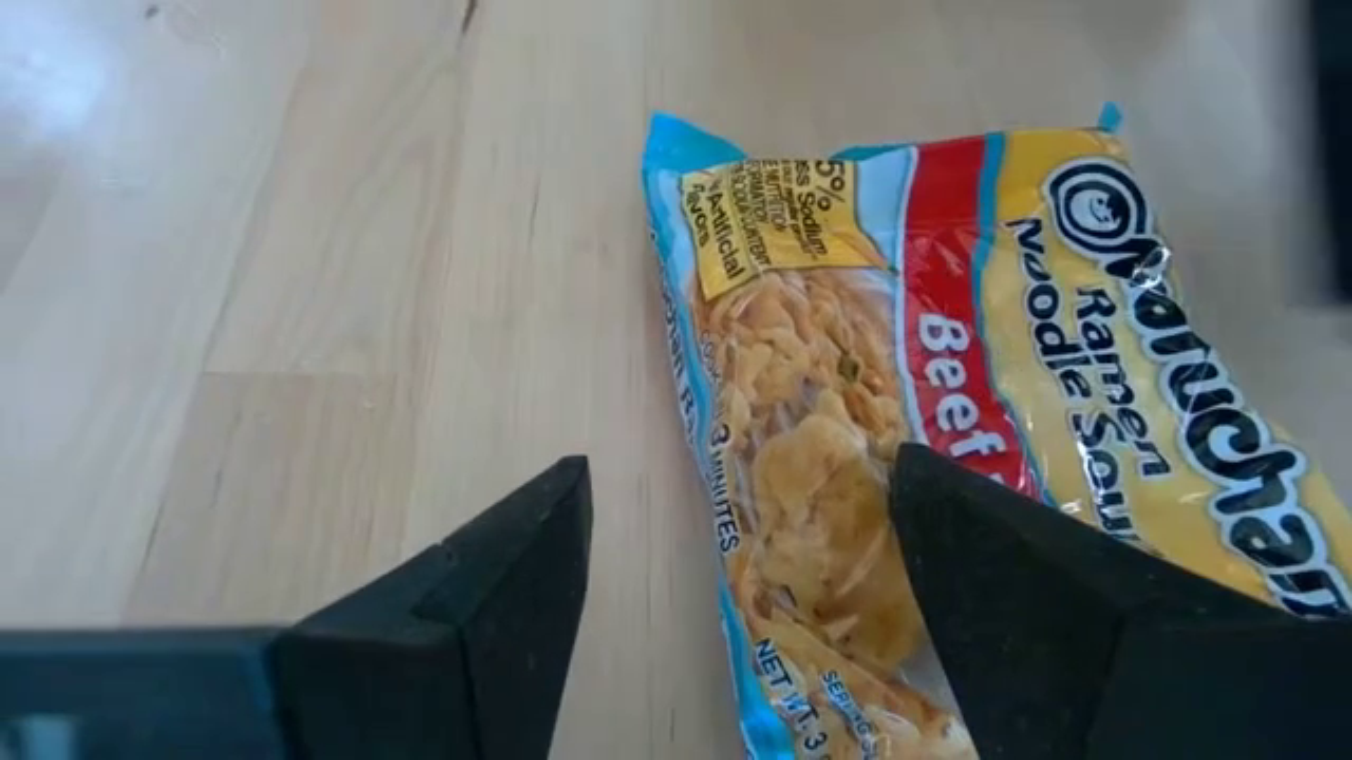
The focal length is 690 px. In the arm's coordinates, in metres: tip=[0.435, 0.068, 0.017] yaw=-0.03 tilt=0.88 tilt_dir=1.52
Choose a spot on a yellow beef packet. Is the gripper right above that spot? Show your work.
Yellow beef packet: at (953, 402)
Going straight down, the gripper lands at: (737, 497)
Gap right in the image ~ 0.037 m
Gap up in the image ~ 0.015 m
Image right, in the arm's axes = (cos(yaw), sin(yaw)) = (cos(-0.03), sin(-0.03)) = (1.000, -0.030)
Image up, in the arm's axes = (-sin(yaw), cos(yaw)) = (0.030, 1.000)
Move = gap right * image right + gap up * image up = 0.037 * (1.000, -0.030) + 0.015 * (0.030, 1.000) = (0.037, 0.014) m
Target = tip + move = (0.435, 0.068) + (0.037, 0.014) = (0.472, 0.082) m
Length of the move = sqrt(0.037**2 + 0.014**2) = 0.040 m
Lined up (within 0.02 m)? 0.040 >= 0.02, so no
